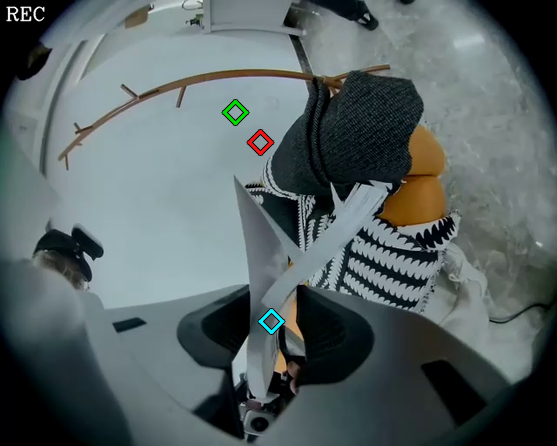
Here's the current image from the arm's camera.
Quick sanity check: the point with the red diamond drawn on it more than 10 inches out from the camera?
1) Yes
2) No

1

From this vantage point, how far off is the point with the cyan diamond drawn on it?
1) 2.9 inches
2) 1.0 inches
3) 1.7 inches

1

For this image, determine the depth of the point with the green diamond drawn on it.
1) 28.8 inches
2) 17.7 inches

1

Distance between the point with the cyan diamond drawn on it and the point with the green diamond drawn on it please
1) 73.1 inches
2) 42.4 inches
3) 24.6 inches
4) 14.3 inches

2

